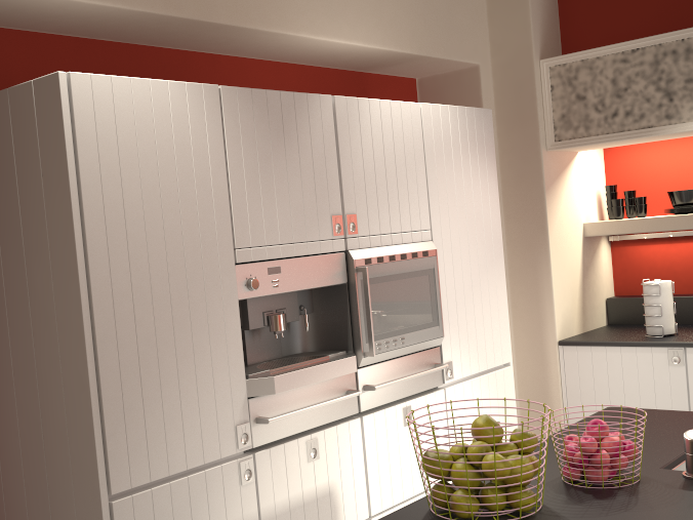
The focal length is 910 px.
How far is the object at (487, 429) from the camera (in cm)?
219.3
